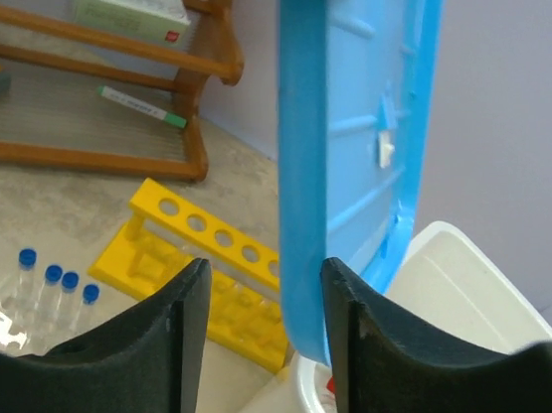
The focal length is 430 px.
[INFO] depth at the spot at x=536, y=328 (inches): 18.8
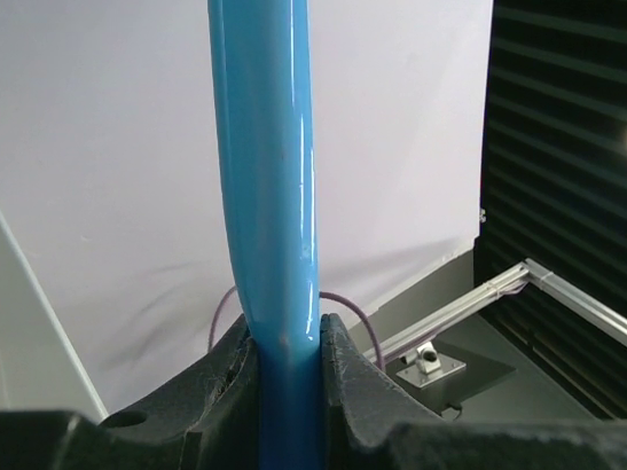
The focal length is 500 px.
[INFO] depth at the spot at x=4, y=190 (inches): 23.0
